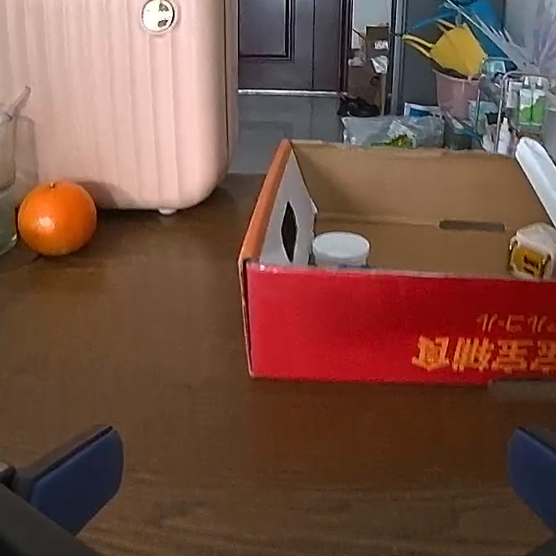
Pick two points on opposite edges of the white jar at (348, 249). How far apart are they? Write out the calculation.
True span ≈ 4.2 cm
Edge pixels: (311, 249), (370, 249)
Span in pixels = 370 - 311 = 59 px
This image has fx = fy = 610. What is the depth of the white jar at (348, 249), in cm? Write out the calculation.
Distance from the camera = focal length * true span / span in pixels = 610 * 4.2 / 59 = 43.4 cm
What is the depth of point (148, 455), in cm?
27.2
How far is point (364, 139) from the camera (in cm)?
271.5
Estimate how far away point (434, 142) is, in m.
2.638
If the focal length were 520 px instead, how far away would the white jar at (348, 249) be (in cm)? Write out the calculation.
Distance from the camera = focal length * true span / span in pixels = 520 * 4.2 / 59 = 37.0 cm
